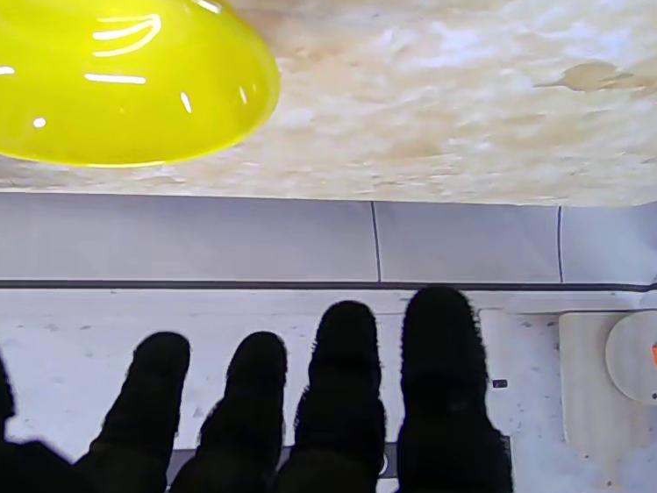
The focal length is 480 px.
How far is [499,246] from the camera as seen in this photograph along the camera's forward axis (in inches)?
22.68

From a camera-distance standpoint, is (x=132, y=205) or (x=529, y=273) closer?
(x=132, y=205)

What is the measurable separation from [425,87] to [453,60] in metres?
0.024

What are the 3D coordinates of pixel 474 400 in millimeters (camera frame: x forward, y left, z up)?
(102, -28, -31)

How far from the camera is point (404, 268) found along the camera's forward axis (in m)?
0.534

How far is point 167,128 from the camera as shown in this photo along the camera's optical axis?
0.638ft

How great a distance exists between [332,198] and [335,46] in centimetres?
25.6

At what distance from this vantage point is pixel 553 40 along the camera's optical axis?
24.1cm

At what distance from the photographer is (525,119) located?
1.052 ft

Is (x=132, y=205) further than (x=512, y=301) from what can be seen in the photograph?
No

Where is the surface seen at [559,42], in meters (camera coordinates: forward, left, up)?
(0.243, -0.100, 0.090)

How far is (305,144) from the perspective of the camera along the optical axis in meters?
0.332

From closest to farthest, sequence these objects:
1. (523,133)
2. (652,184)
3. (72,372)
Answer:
1. (523,133)
2. (72,372)
3. (652,184)

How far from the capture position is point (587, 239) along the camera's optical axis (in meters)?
0.619

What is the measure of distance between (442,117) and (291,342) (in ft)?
0.876

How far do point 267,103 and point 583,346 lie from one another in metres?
0.562

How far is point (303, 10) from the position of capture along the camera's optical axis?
19.5 cm

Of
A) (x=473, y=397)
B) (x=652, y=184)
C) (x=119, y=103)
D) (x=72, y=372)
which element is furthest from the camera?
(x=652, y=184)

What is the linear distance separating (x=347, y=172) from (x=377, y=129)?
0.082 m

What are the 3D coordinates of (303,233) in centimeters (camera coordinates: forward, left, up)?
(50.0, 2.8, 1.3)

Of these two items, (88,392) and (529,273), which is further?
(529,273)

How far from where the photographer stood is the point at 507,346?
56.9 cm

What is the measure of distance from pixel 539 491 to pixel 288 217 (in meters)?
0.401
